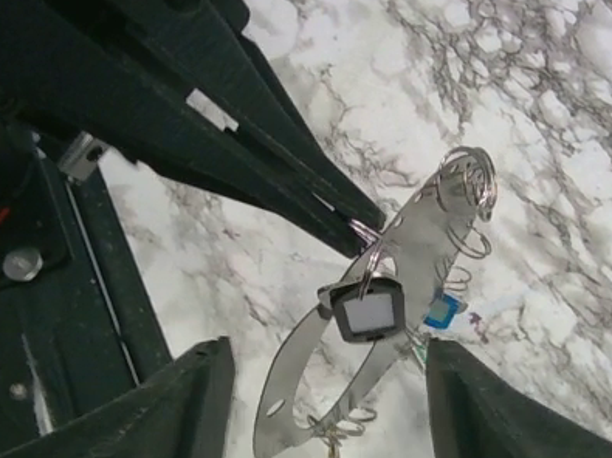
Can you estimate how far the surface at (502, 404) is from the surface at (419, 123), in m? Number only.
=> 0.445
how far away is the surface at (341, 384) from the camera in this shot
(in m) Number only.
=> 0.418
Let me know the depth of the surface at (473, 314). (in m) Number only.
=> 0.431
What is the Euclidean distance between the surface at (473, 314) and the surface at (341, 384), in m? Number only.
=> 0.108
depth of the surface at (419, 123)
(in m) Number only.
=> 0.518
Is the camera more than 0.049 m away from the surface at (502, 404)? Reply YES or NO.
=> YES
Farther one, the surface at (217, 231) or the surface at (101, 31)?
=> surface at (217, 231)
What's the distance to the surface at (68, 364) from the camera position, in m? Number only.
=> 0.451
